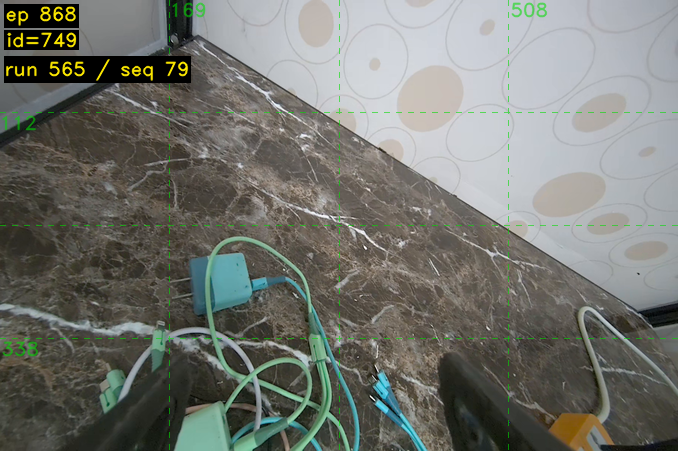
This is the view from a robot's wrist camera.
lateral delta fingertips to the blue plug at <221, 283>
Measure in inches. left 3.0 in
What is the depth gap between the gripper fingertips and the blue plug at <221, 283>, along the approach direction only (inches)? about 4.3 in
